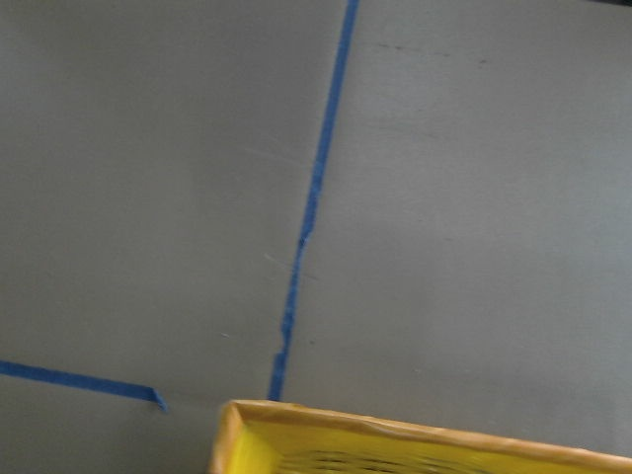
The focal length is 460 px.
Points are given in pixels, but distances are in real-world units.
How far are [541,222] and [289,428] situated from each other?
0.26m

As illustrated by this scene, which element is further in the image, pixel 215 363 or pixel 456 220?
pixel 456 220

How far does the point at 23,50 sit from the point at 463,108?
1.319 ft

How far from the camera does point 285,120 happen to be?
402 mm

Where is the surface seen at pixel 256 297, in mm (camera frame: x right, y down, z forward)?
(-49, 50, 367)

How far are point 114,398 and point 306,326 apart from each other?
157 millimetres

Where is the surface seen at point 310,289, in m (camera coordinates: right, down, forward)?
(-0.005, 0.044, 0.369)

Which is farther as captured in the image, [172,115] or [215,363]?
[172,115]

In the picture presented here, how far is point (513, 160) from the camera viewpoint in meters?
0.40

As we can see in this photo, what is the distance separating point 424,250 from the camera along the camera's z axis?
14.85 inches

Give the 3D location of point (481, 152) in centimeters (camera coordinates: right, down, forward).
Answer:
(14.3, -7.2, 39.7)

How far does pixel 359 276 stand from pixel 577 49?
0.972 feet

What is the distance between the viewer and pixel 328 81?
411 mm

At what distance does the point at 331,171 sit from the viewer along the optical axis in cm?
39.2

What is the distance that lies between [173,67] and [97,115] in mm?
79

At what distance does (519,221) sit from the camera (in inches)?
15.11

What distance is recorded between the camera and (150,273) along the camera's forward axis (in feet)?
1.22

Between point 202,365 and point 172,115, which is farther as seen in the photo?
point 172,115

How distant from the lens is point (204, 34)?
421 millimetres

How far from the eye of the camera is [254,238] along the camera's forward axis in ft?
1.24

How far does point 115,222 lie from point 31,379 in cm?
13.6
